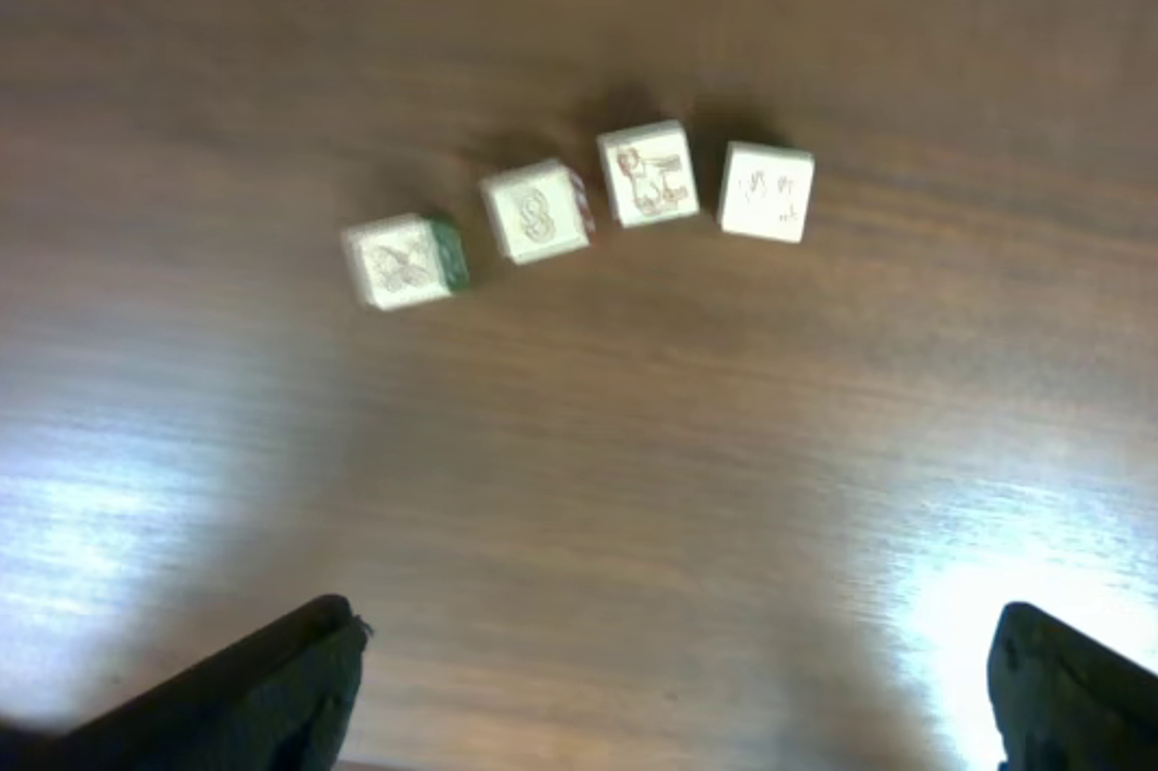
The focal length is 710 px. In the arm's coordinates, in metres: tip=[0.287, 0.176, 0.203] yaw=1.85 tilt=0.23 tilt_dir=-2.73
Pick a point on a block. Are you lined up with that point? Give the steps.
Block: at (646, 159)
Spot straight below the gripper: (689, 357)
Gap right in the image: about -0.017 m
Gap up in the image: about 0.080 m
Image right, in the arm's axes = (cos(yaw), sin(yaw)) = (cos(1.85), sin(1.85)) = (-0.276, 0.961)
Image up, in the arm's axes = (-sin(yaw), cos(yaw)) = (-0.961, -0.276)
Move = gap right * image right + gap up * image up = -0.017 * (-0.276, 0.961) + 0.080 * (-0.961, -0.276) = (-0.072, -0.038) m
Target = tip + move = (0.287, 0.176) + (-0.072, -0.038) = (0.215, 0.138) m
Distance to move = sqrt((-0.072)^2 + (-0.038)^2) = 0.081 m
Lined up (within 0.02 m)? 0.081 >= 0.02, so no
